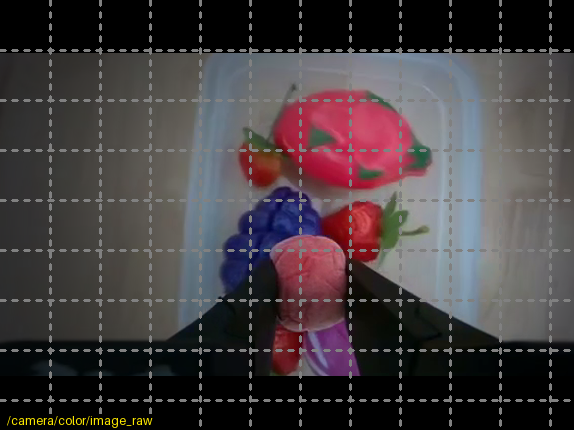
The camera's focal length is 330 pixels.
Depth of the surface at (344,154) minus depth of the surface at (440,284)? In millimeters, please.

-49

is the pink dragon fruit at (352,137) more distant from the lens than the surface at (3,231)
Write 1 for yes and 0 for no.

0

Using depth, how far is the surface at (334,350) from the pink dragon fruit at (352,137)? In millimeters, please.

93

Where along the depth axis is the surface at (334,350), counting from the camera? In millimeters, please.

143

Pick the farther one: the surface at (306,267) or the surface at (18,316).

surface at (18,316)

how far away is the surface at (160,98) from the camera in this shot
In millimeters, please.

184

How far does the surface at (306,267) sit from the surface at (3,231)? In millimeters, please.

177

